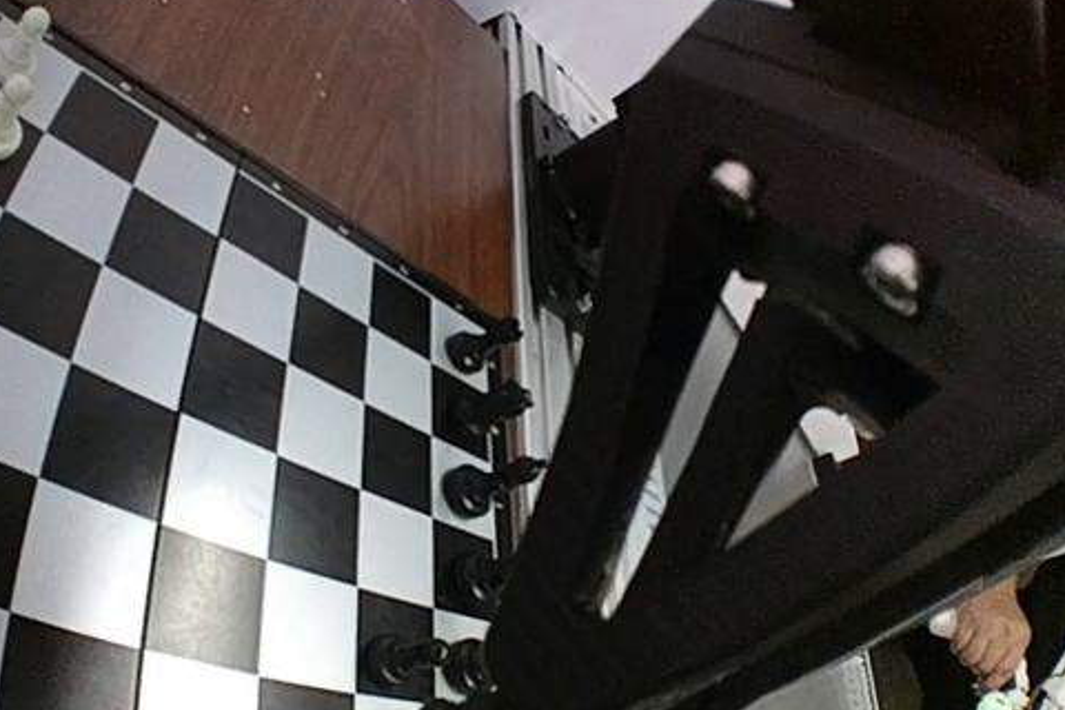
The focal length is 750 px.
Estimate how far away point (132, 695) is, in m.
0.139
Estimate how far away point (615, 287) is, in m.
0.083
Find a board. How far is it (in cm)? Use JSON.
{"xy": [112, 551], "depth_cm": 15.1}
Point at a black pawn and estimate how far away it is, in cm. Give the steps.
Location: (480, 413)
Opposite edges: (456, 421), (532, 397)
Apparent size = sqrt((532 - 456)^2 + (421 - 397)^2) = 80 px
Physical size: about 3.0 cm
Depth = focal length * physical size / apparent size = 750 * 3.0 / 80 = 28.1 cm
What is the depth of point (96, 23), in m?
0.228
